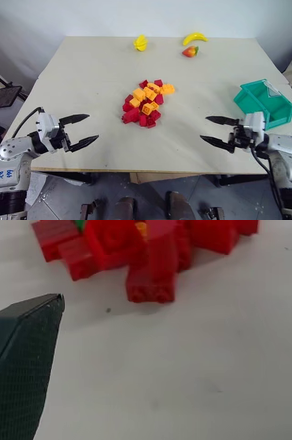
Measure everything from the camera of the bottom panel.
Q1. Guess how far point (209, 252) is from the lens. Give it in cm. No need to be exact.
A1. Somewhere near 25 cm.

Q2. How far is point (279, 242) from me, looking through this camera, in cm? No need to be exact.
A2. Roughly 25 cm from the viewpoint.

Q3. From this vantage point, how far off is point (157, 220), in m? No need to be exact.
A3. It's 0.21 m away.

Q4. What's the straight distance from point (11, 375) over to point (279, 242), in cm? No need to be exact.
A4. Estimated: 22 cm.

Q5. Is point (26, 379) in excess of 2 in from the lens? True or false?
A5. True.

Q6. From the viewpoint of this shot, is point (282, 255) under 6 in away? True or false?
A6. False.

